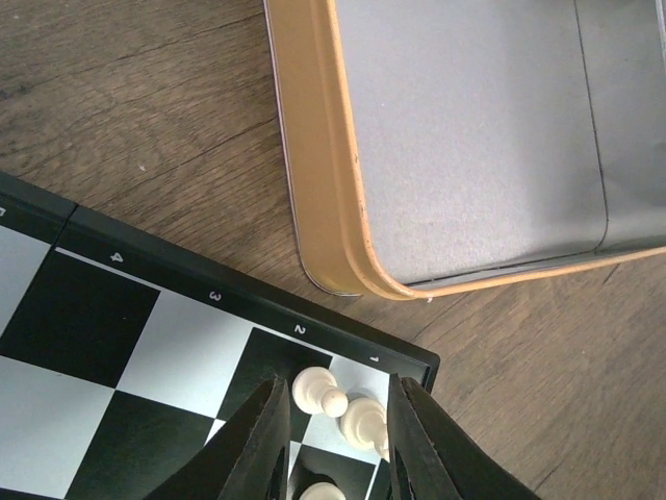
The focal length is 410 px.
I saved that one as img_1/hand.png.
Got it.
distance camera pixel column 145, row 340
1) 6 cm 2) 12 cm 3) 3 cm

2) 12 cm

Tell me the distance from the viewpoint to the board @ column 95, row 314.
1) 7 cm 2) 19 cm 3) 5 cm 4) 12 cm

4) 12 cm

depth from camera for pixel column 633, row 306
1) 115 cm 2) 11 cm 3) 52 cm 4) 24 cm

4) 24 cm

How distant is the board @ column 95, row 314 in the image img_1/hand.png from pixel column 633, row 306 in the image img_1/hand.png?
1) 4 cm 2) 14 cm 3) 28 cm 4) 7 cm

3) 28 cm

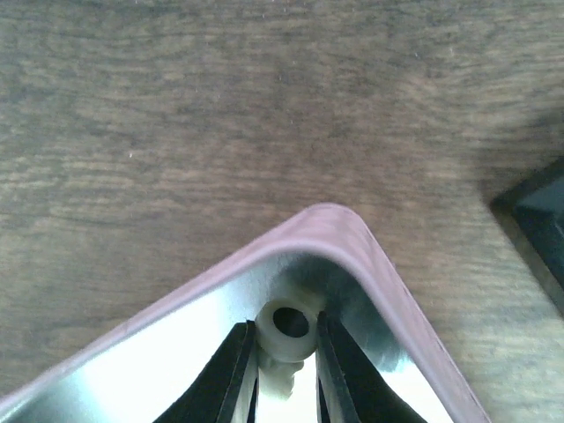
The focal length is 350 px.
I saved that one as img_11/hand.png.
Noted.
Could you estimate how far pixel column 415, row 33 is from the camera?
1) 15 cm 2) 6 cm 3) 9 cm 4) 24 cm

3) 9 cm

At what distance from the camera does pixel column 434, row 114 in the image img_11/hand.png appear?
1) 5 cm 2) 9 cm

2) 9 cm

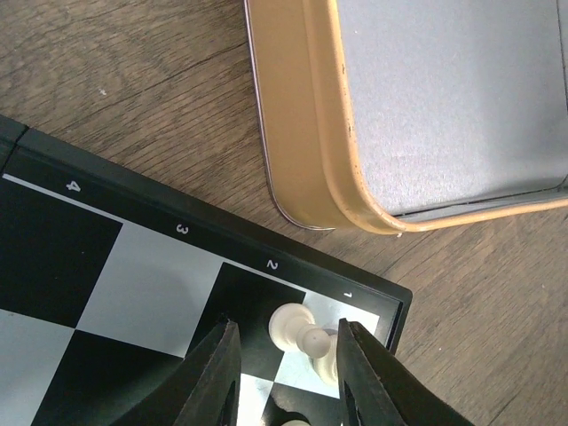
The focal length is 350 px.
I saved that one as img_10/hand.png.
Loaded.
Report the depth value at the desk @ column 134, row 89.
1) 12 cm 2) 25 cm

1) 12 cm

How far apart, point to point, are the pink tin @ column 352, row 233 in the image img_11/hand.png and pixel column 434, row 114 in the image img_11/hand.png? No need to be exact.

4 cm.

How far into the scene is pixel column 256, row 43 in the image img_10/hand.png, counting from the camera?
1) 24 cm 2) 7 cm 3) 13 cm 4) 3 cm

3) 13 cm

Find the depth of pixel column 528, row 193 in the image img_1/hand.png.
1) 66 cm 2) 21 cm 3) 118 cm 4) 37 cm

2) 21 cm

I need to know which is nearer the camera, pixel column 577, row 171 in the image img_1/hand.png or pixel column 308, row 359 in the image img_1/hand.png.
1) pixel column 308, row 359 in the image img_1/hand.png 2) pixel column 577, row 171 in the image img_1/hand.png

1) pixel column 308, row 359 in the image img_1/hand.png

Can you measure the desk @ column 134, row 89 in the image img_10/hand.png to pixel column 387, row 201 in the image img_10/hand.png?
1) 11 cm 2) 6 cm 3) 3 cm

1) 11 cm

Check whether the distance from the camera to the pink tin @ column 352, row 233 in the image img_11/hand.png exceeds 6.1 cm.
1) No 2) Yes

2) Yes

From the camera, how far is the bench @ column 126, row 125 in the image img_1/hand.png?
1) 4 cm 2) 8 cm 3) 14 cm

3) 14 cm

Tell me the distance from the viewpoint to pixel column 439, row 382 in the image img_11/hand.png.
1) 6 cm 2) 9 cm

2) 9 cm

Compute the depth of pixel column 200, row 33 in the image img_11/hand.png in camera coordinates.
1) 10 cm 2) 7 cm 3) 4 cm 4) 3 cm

1) 10 cm

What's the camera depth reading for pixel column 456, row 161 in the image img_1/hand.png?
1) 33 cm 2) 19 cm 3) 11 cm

2) 19 cm

